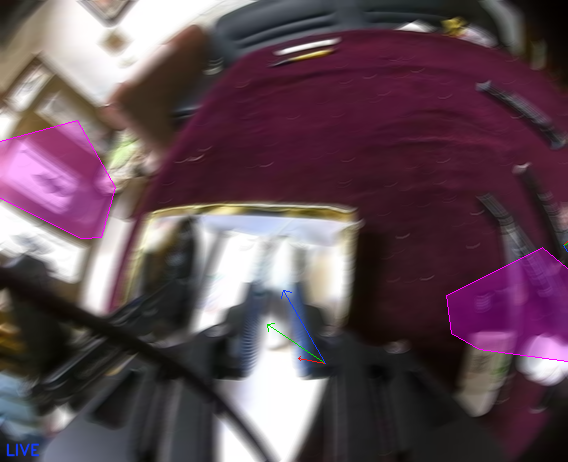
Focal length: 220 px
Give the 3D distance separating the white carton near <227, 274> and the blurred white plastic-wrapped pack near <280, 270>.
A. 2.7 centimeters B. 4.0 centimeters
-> B
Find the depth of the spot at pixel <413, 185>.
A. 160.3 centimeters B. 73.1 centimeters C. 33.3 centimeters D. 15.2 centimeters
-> D
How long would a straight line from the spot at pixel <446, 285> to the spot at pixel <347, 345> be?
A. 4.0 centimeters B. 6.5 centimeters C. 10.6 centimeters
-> C
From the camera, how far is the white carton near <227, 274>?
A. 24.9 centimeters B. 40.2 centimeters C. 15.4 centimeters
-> C
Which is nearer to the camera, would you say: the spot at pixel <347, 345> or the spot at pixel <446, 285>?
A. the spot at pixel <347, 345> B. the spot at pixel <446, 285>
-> A
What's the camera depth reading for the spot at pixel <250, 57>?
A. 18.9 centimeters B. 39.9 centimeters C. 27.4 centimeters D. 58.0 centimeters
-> B
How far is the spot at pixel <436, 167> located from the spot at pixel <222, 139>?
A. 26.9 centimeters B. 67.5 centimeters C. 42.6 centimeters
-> A
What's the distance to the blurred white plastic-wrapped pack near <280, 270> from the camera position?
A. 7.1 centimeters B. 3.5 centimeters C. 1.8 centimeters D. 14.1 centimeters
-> D
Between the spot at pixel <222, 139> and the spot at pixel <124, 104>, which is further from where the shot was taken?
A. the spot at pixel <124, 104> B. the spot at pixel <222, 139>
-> A
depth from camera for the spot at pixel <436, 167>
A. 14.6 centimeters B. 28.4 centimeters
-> A
